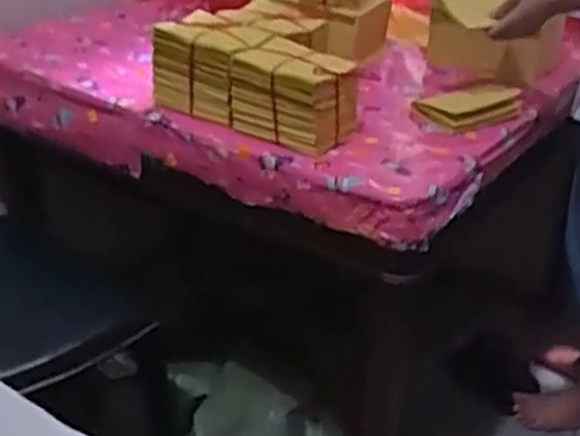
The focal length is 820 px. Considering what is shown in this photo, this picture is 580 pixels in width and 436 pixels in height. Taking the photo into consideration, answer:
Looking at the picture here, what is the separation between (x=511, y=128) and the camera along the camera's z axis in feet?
4.744

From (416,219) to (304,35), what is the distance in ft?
1.330

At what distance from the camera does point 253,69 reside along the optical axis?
1.314m

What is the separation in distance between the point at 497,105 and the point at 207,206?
54.7cm

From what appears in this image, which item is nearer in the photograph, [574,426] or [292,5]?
[292,5]

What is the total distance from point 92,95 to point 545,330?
1.271 m

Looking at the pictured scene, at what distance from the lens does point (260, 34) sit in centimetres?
141.7

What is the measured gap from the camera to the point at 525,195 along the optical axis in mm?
1804

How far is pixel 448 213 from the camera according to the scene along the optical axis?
1.225 metres

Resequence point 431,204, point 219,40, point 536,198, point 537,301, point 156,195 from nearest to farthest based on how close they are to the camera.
point 431,204
point 219,40
point 156,195
point 536,198
point 537,301

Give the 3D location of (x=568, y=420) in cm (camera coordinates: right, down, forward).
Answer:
(68.8, 50.3, 193.5)

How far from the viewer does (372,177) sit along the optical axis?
4.209 ft

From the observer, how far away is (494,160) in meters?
1.364

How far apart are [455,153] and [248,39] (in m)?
0.403

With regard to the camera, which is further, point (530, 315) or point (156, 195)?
point (530, 315)

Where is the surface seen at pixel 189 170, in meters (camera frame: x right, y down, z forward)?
(-0.165, -0.079, 1.430)

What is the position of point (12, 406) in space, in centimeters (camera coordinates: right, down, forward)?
(-8.9, 6.2, 27.8)

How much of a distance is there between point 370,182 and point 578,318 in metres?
1.030

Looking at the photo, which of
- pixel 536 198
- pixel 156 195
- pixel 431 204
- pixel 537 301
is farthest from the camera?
pixel 537 301

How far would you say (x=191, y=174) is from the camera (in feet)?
4.693

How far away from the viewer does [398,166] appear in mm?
1308

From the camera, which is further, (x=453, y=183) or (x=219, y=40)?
(x=219, y=40)

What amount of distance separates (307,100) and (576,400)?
1137 mm
